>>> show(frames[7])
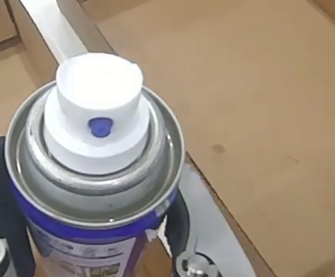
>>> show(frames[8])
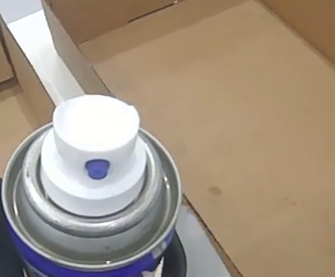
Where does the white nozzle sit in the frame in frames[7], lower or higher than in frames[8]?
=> higher
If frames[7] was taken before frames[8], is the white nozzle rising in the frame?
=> no
